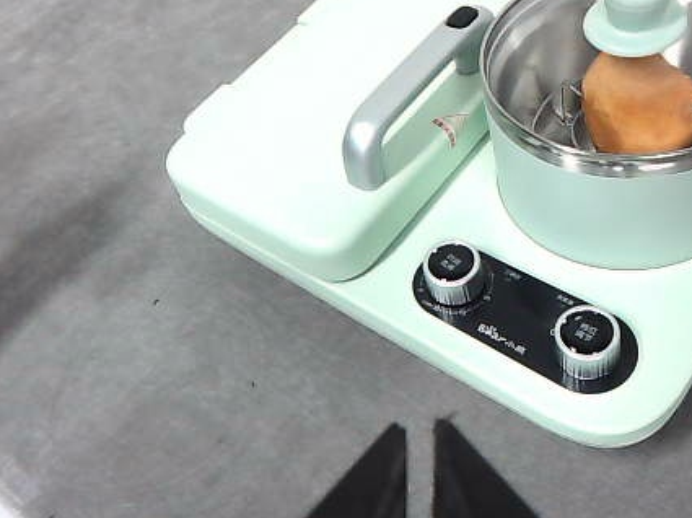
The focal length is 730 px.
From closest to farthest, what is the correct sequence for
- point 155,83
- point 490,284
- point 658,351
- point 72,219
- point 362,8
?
point 658,351
point 490,284
point 362,8
point 72,219
point 155,83

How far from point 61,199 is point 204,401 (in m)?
0.25

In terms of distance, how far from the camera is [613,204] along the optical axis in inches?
14.00

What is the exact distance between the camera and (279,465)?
0.45 m

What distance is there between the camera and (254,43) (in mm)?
700

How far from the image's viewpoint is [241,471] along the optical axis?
44.9cm

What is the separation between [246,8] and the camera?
737 mm

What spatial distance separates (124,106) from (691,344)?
53.0cm

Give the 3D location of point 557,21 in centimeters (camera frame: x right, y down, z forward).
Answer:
(11.9, -13.3, 40.6)

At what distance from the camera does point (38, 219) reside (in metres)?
0.63

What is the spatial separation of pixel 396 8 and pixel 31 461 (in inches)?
15.41

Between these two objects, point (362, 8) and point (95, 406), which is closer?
point (95, 406)

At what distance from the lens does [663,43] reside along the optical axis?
0.34 meters

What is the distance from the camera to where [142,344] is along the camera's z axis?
526 mm

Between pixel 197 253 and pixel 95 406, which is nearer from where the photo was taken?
pixel 95 406

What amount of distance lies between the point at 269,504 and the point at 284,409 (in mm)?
59

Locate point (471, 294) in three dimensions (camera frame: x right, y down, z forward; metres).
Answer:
(0.070, 0.020, 0.403)

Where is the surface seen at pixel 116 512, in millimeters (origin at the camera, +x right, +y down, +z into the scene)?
(-137, 153, 457)

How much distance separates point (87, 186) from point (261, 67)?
20.0 centimetres

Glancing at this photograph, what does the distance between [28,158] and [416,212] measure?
397mm

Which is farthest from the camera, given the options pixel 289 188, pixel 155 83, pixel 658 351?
pixel 155 83

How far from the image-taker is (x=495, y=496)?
0.09 meters
